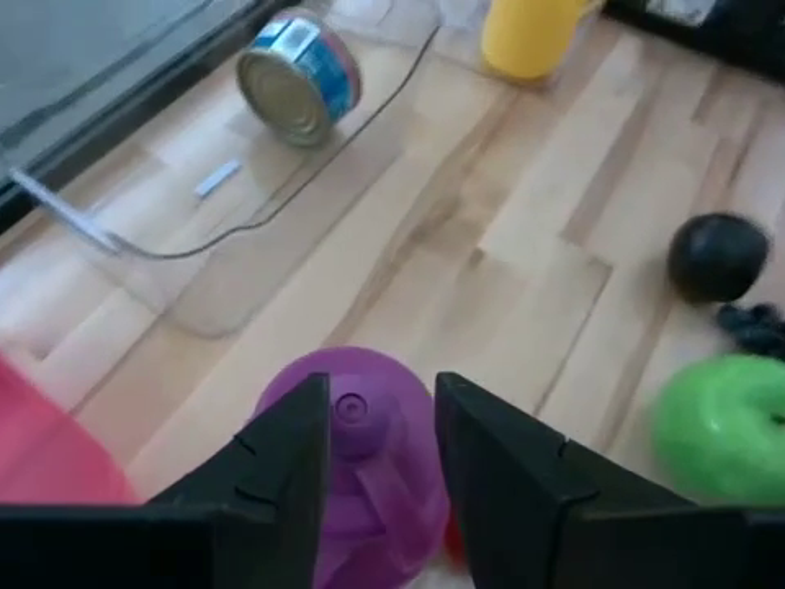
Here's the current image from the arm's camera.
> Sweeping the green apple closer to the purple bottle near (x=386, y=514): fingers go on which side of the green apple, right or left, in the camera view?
Right
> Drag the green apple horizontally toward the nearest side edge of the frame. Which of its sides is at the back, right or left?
Left
